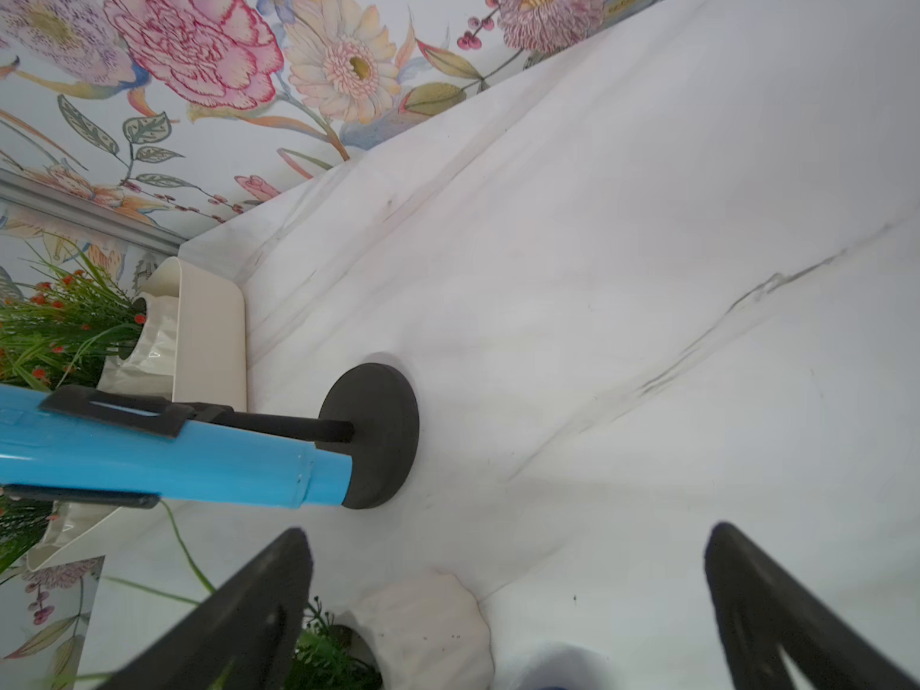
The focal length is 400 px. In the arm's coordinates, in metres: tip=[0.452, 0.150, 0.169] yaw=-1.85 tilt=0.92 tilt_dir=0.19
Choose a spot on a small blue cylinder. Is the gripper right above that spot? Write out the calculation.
Small blue cylinder: pixel (56, 459)
Where the gripper would land: (646, 513)
Error right in the picture ≈ -0.178 m
Error up in the picture ≈ 0.021 m
Picture right, in the arm's axes = (cos(yaw), sin(yaw)) = (cos(-1.85), sin(-1.85)) = (-0.276, -0.961)
Picture up, in the arm's axes = (-sin(yaw), cos(yaw)) = (0.961, -0.276)
Move = error right × picture right + error up × picture up = -0.178 × (-0.276, -0.961) + 0.021 × (0.961, -0.276) = (0.069, 0.165) m
New position = tip + move = (0.452, 0.150) + (0.069, 0.165) = (0.521, 0.315) m
Length of the move = √(0.069² + 0.165²) = 0.179 m
Lined up (within 0.02 m)? 0.179 ≥ 0.02, so no
